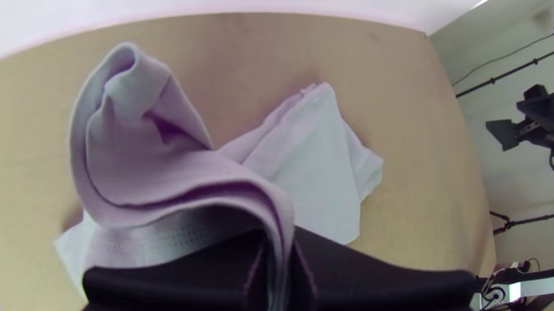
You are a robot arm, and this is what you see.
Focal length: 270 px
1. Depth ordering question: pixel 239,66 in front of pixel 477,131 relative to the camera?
Yes.
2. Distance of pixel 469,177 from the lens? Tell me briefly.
About 23.5 inches.
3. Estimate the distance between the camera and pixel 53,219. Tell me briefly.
About 7.7 inches.
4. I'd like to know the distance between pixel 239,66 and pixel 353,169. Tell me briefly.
Estimated: 8.0 inches.
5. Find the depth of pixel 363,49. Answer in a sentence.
I'd say 18.7 inches.
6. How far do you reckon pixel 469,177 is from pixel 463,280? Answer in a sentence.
My estimate is 29.0 inches.
